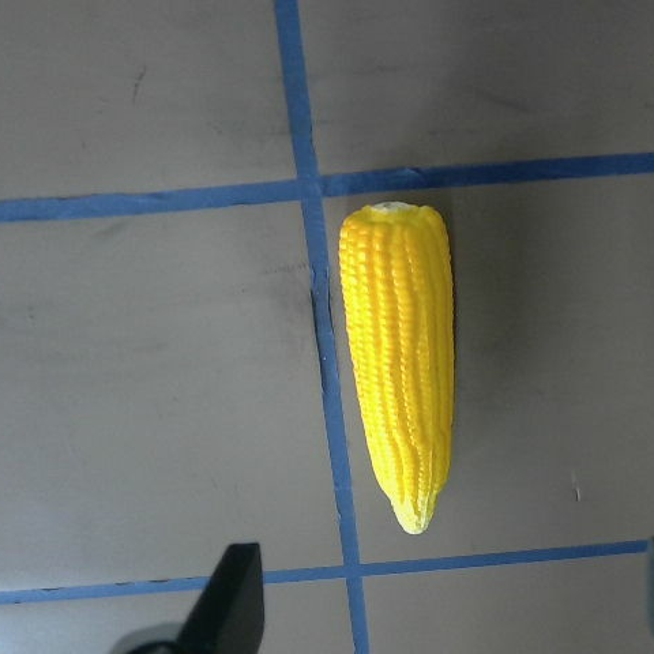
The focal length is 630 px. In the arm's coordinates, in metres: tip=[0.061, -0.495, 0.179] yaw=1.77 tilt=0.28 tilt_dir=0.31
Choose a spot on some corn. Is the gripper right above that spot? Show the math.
Corn: pixel (399, 361)
Where the gripper would land: (417, 346)
Offset right in the picture: about -0.008 m
Offset up in the picture: about -0.008 m
Picture right, in the arm's axes = (cos(yaw), sin(yaw)) = (cos(1.77), sin(1.77)) = (-0.198, 0.980)
Picture up, in the arm's axes = (-sin(yaw), cos(yaw)) = (-0.980, -0.198)
Move = offset right * picture right + offset up * picture up = -0.008 * (-0.198, 0.980) + (-0.008) * (-0.980, -0.198) = (0.009, -0.006) m
Goal = tip + move = (0.061, -0.495) + (0.009, -0.006) = (0.070, -0.501) m
Distance to move = sqrt(0.009^2 + (-0.006)^2) = 0.011 m
Lined up (within 0.02 m)? 0.011 < 0.02, so yes
